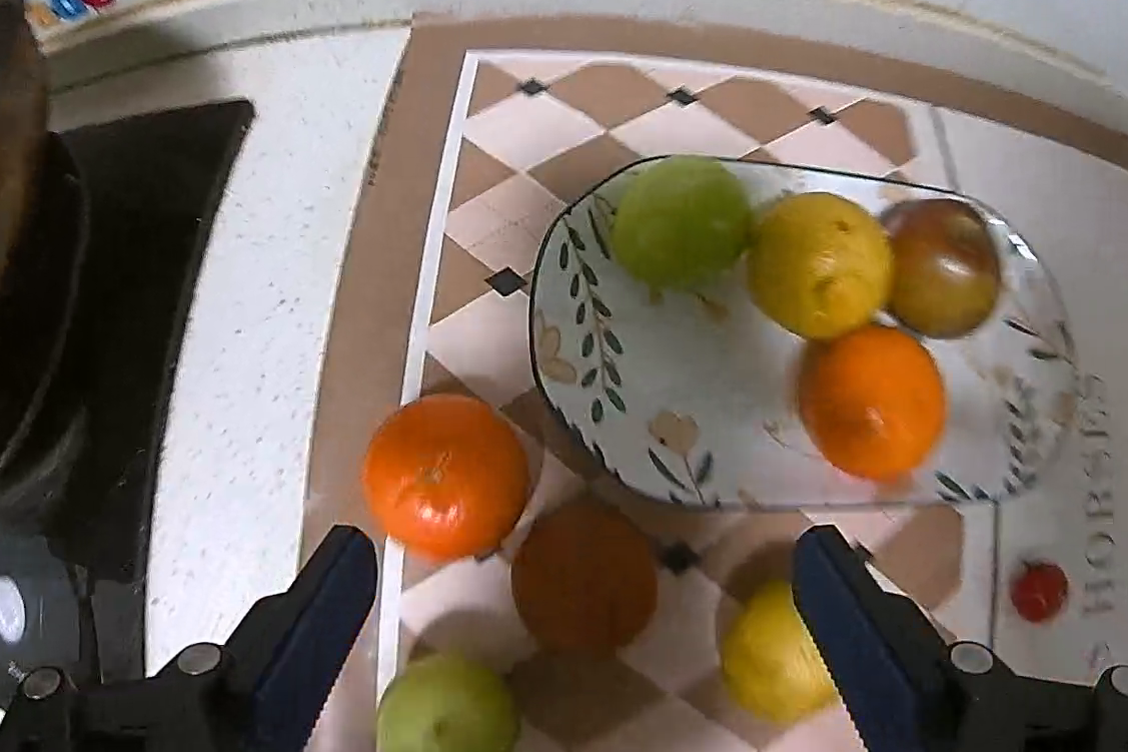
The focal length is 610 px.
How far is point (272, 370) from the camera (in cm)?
26.6
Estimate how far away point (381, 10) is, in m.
0.317
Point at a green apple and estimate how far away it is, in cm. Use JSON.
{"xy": [680, 221], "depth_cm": 22.9}
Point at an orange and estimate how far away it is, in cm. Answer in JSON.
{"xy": [873, 400], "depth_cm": 20.8}
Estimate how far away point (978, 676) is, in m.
0.064
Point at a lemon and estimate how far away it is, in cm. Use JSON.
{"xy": [773, 652], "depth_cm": 19.1}
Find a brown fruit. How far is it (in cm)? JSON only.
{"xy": [585, 577], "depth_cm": 19.6}
